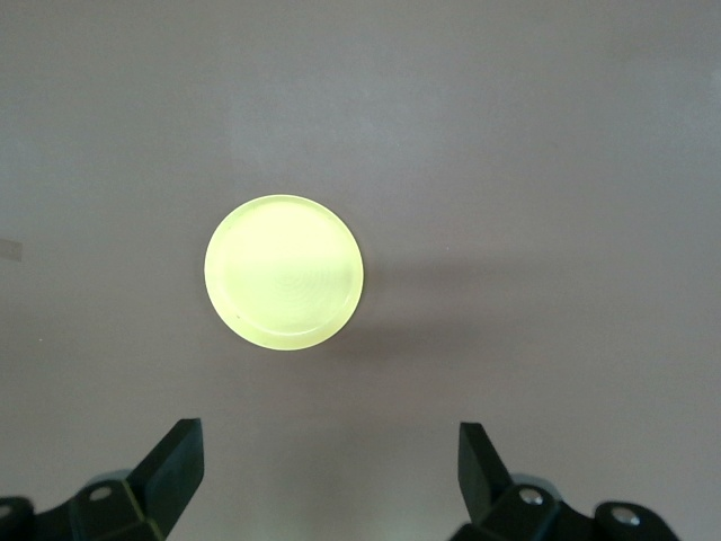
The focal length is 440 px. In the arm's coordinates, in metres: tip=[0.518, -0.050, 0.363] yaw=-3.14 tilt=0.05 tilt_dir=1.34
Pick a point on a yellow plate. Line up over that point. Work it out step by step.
Yellow plate: at (284, 264)
Spot straight below the gripper: (354, 272)
Gap right in the picture: about -0.084 m
Gap up in the picture: about 0.010 m
Picture right, in the arm's axes = (cos(yaw), sin(yaw)) = (cos(-3.14), sin(-3.14)) = (-1.000, -0.002)
Picture up, in the arm's axes = (-sin(yaw), cos(yaw)) = (0.002, -1.000)
Move = gap right * picture right + gap up * picture up = -0.084 * (-1.000, -0.002) + 0.010 * (0.002, -1.000) = (0.084, -0.010) m
Target = tip + move = (0.518, -0.050) + (0.084, -0.010) = (0.602, -0.060) m
Length of the move = sqrt(0.084^2 + (-0.010)^2) = 0.085 m
Lined up before the move (within 0.02 m)? 0.085 >= 0.02, so no
